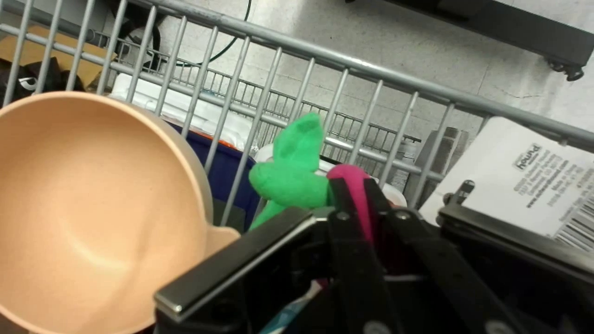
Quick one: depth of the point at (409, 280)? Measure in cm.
Around 9.6 centimeters
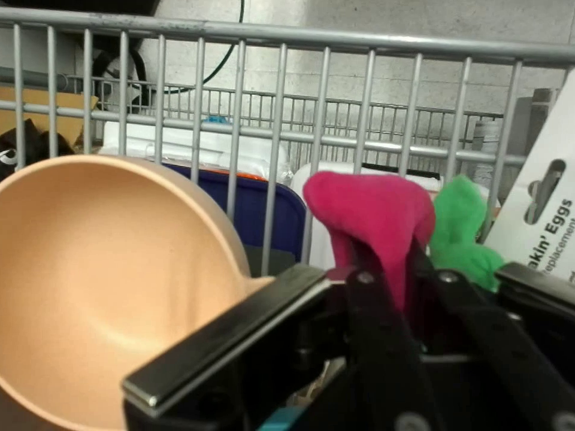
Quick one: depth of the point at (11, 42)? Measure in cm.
Around 81.5 centimeters
